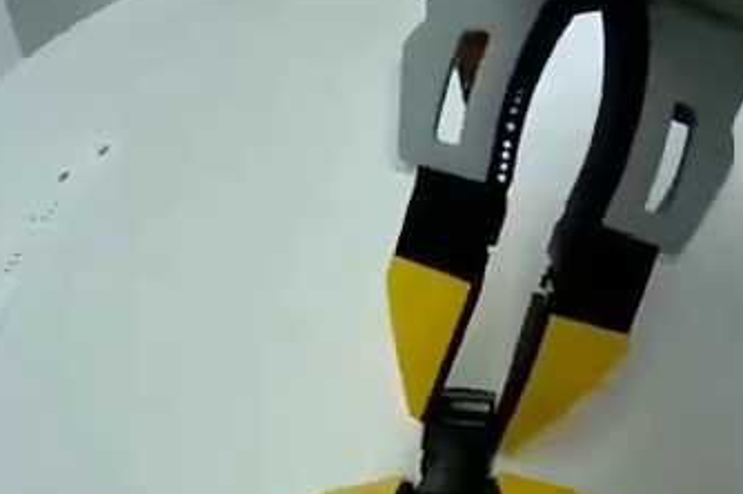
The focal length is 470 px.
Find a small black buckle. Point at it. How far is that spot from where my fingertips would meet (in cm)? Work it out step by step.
Where the fingertips would meet: at (425, 446), depth ≈ 12.4 cm
Small black buckle: at (454, 463), depth ≈ 12.0 cm
Ahead = object depth - fingertip depth = 12.0 - 12.4 = -0.4 cm
Right of the fingertips ≈ 0.8 cm
Down from the fingertips ≈ 0.4 cm
Straight-line distance = √(ahead² + right² + down²) = √((-0.4)² + 0.8² + 0.4²) = 1.0 cm
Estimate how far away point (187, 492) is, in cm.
11.7
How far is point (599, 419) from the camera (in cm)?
13.3
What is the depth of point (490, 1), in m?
0.09
